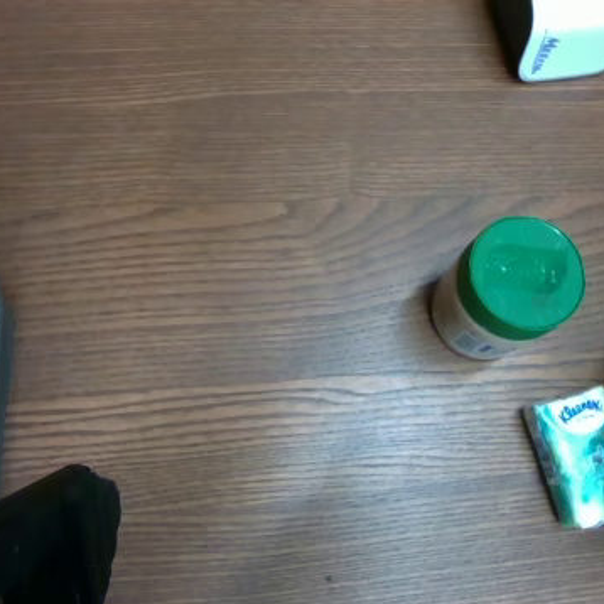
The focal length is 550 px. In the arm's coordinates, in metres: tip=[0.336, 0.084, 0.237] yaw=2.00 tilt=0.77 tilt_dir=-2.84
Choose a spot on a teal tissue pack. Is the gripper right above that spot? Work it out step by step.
Teal tissue pack: at (574, 422)
Spot straight below the gripper: (316, 482)
Gap right in the picture ≈ 0.152 m
Gap up in the picture ≈ 0.036 m
Picture right, in the arm's axes = (cos(yaw), sin(yaw)) = (cos(2.00), sin(2.00)) = (-0.416, 0.909)
Picture up, in the arm's axes = (-sin(yaw), cos(yaw)) = (-0.909, -0.416)
Move = gap right × picture right + gap up × picture up = 0.152 × (-0.416, 0.909) + 0.036 × (-0.909, -0.416) = (-0.096, 0.123) m
New position = tip + move = (0.336, 0.084) + (-0.096, 0.123) = (0.240, 0.207) m
Length of the move = √((-0.096)² + 0.123²) = 0.156 m
Lined up (within 0.02 m)? 0.156 ≥ 0.02, so no
